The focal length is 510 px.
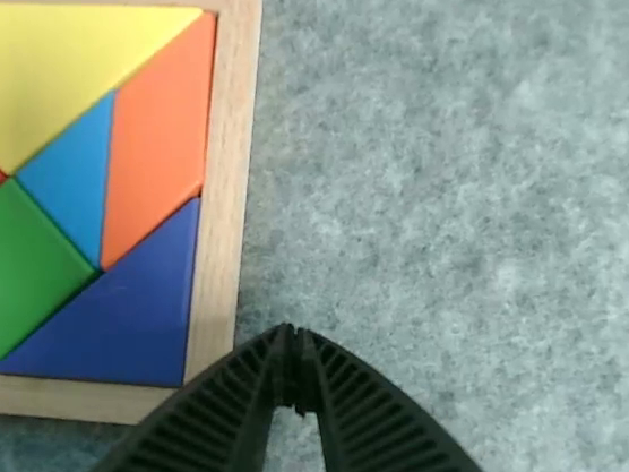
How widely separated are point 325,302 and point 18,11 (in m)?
0.117

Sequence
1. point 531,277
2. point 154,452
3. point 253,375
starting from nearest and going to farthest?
point 154,452
point 253,375
point 531,277

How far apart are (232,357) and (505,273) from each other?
2.89 inches

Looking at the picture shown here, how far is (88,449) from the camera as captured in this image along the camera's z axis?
0.133 m

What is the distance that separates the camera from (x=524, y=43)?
141mm

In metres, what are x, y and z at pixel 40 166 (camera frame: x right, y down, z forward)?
(-0.072, -0.018, 0.137)

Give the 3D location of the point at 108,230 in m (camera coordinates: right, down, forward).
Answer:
(-0.053, -0.001, 0.133)

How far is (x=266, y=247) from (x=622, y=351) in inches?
3.76

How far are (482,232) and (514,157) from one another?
22 millimetres

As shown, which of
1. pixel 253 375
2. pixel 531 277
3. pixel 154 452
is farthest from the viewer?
pixel 531 277

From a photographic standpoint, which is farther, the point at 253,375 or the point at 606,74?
the point at 606,74

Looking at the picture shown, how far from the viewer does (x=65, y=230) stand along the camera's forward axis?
0.134m

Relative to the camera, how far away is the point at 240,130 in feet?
0.449

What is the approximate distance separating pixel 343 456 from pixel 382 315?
5.4 cm

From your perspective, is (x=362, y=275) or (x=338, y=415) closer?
(x=338, y=415)

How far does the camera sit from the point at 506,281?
13.2 centimetres

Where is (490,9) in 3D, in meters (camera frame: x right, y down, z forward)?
(0.050, -0.064, 0.144)

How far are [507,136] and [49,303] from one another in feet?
0.417

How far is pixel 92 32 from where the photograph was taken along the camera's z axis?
0.143 m

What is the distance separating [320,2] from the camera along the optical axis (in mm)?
149

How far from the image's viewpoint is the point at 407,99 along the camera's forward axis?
14.2 centimetres

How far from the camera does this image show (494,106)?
0.139 metres

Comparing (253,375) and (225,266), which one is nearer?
(253,375)
